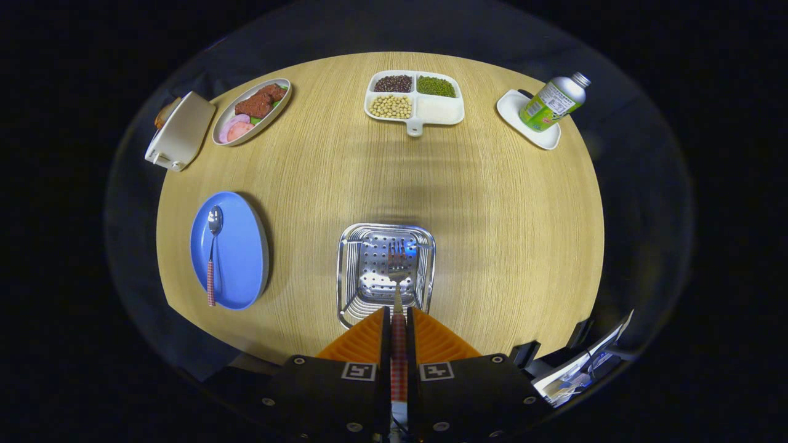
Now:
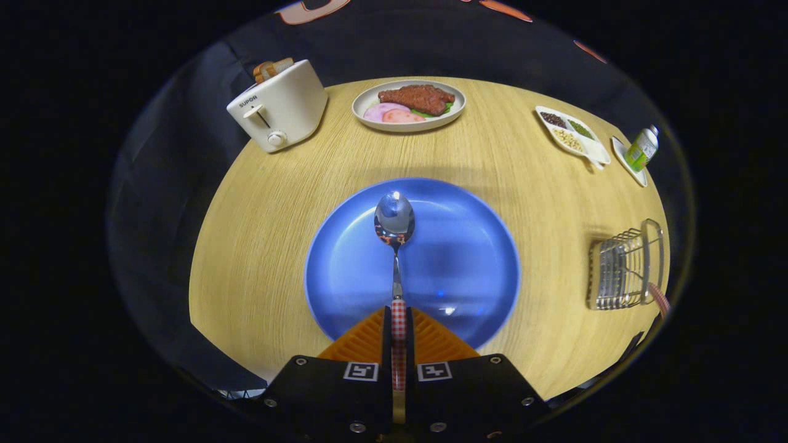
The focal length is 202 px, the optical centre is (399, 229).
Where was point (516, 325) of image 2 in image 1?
[290, 292]
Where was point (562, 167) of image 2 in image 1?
[363, 142]
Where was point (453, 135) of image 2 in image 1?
[269, 135]
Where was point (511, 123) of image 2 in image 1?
[329, 103]
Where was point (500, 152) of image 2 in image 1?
[296, 144]
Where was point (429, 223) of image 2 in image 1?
[235, 220]
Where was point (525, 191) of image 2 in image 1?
[302, 181]
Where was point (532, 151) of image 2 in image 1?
[330, 133]
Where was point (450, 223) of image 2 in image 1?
[243, 219]
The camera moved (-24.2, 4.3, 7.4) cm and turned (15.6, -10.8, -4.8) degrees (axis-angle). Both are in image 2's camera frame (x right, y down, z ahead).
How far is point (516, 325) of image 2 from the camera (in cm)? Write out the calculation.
In image 1: (290, 292)
Lens distortion: too large to triangulate
Depth ~ 16.2 cm
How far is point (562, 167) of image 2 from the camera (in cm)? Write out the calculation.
In image 1: (363, 142)
Lens distortion: too large to triangulate
Depth ~ 21.9 cm
